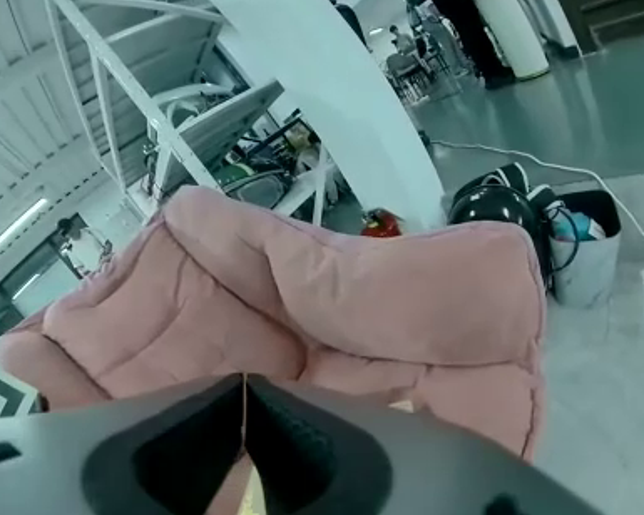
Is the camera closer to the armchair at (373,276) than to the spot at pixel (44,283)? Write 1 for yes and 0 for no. 1
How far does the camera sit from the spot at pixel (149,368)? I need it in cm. Approximately 40.6 centimeters.
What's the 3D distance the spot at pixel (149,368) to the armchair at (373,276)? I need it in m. roughly 0.458 meters
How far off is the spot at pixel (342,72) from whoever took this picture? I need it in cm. 73.2 centimeters, roughly.
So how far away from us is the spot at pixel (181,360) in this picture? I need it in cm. That's 44.1 centimeters.
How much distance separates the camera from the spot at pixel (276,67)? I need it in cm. Roughly 73.9 centimeters.
